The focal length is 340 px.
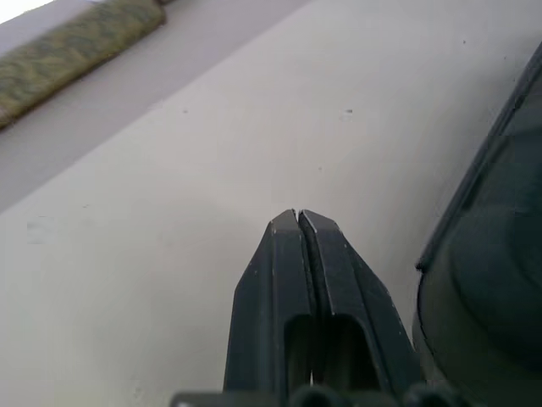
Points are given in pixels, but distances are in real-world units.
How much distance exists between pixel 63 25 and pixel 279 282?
32.7 cm

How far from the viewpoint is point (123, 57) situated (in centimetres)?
30.4

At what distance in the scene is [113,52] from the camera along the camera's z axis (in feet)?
0.98

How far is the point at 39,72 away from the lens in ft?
0.87

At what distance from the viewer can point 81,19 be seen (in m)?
0.29

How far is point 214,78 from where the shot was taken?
0.806ft

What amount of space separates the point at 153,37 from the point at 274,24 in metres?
0.12

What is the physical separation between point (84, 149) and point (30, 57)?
0.12 meters

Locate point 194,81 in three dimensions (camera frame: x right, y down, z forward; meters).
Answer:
(-0.057, -0.092, 0.248)

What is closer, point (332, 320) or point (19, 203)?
point (332, 320)

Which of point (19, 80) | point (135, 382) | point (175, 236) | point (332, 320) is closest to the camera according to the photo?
point (332, 320)

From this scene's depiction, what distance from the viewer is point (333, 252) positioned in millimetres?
70

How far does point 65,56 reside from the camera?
0.906ft

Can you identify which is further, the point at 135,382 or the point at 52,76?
the point at 52,76

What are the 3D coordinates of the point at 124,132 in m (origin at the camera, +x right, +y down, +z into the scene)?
(-0.096, -0.048, 0.220)

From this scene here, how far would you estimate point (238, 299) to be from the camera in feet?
0.21

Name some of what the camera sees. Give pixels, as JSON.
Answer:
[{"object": "case", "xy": [491, 280]}]
